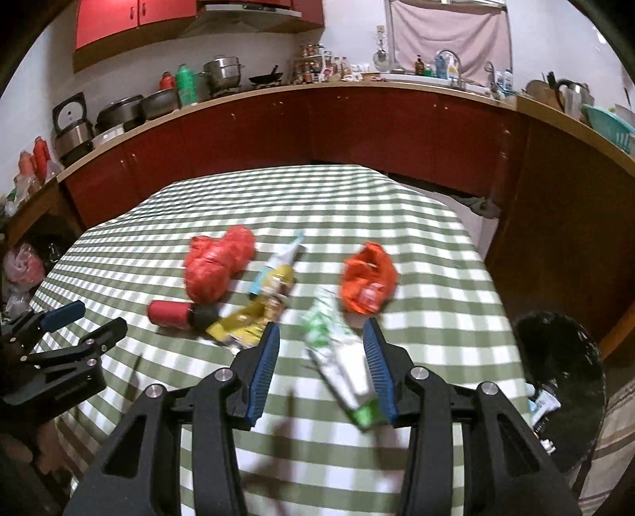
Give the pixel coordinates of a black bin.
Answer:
(560, 380)

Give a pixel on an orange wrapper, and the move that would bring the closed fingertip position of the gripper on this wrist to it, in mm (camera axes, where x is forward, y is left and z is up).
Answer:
(367, 283), offset (40, -32, 26)

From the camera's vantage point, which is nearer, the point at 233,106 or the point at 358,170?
the point at 358,170

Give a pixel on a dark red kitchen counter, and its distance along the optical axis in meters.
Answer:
(317, 119), 1.703 meters

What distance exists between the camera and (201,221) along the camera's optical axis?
321 mm

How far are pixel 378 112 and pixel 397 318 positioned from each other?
1.705 m

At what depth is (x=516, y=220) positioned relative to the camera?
1.433 ft

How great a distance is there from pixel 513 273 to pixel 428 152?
47.98 inches

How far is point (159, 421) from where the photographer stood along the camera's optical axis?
49 millimetres

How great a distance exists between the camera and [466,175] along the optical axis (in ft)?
4.404

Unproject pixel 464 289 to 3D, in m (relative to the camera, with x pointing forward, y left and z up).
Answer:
(0.185, -0.124, -0.018)

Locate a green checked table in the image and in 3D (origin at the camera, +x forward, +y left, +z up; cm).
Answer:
(416,221), at (26.4, -11.1, 5.4)

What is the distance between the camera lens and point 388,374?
77mm

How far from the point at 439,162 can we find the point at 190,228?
5.322 ft

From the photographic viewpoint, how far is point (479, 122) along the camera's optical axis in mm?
1059

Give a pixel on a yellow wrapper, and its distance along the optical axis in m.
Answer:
[262, 310], 0.176 m

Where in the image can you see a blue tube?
(280, 258)

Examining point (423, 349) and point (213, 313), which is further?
point (213, 313)

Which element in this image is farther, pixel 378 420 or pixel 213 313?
pixel 213 313

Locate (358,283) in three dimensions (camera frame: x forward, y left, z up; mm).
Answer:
(172, -27, -10)

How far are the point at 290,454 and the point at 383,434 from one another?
0.056m

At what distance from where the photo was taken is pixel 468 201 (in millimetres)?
1418

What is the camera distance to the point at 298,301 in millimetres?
199
